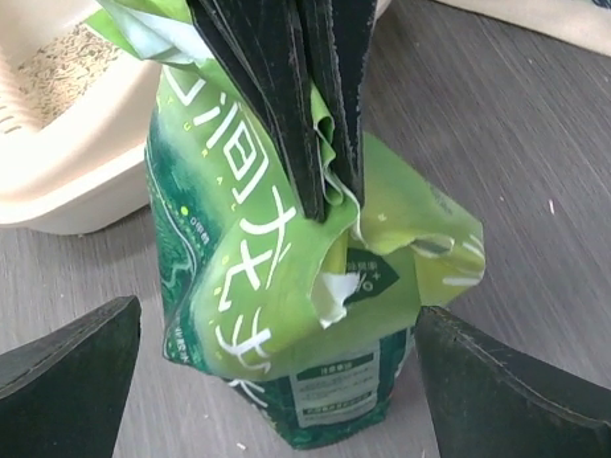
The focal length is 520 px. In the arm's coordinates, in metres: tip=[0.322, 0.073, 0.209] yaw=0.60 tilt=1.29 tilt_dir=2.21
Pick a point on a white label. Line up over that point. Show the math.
White label: at (333, 392)
Where the gripper would land: (280, 326)
Error right in the picture ≈ 0.012 m
Error up in the picture ≈ -0.005 m
Picture right, in the arm's axes = (cos(yaw), sin(yaw)) = (cos(0.60), sin(0.60)) = (0.825, 0.565)
Picture up, in the arm's axes = (-sin(yaw), cos(yaw)) = (-0.565, 0.825)
Move = error right × picture right + error up × picture up = 0.012 × (0.825, 0.565) + (-0.005) × (-0.565, 0.825) = (0.013, 0.003) m
Target = tip + move = (0.322, 0.073) + (0.013, 0.003) = (0.335, 0.076) m
Distance to move = √(0.013² + 0.003²) = 0.013 m
Lined up before the move (within 0.02 m)? 0.013 < 0.02, so yes
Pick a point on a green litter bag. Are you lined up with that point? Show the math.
Green litter bag: at (287, 306)
Where the gripper would land: (280, 326)
Error right in the picture ≈ 0.003 m
Error up in the picture ≈ 0.005 m
Picture right, in the arm's axes = (cos(yaw), sin(yaw)) = (cos(0.60), sin(0.60)) = (0.825, 0.565)
Picture up, in the arm's axes = (-sin(yaw), cos(yaw)) = (-0.565, 0.825)
Move = error right × picture right + error up × picture up = 0.003 × (0.825, 0.565) + 0.005 × (-0.565, 0.825) = (0.000, 0.006) m
Target = tip + move = (0.322, 0.073) + (0.000, 0.006) = (0.322, 0.079) m
Distance to move = √(0.000² + 0.006²) = 0.006 m
Lined up (within 0.02 m)? 0.006 < 0.02, so yes
